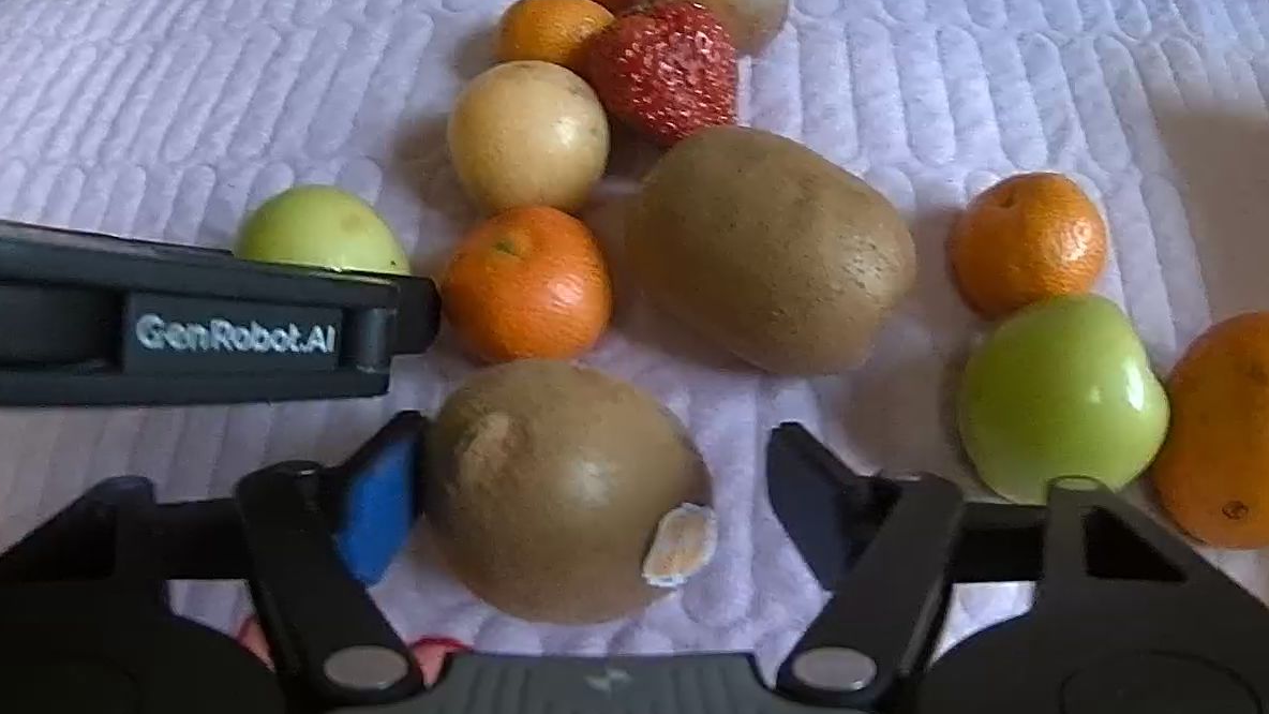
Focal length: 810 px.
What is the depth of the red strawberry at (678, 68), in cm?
21.9
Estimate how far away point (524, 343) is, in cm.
18.0
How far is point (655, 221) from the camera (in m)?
0.181
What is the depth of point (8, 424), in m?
0.198
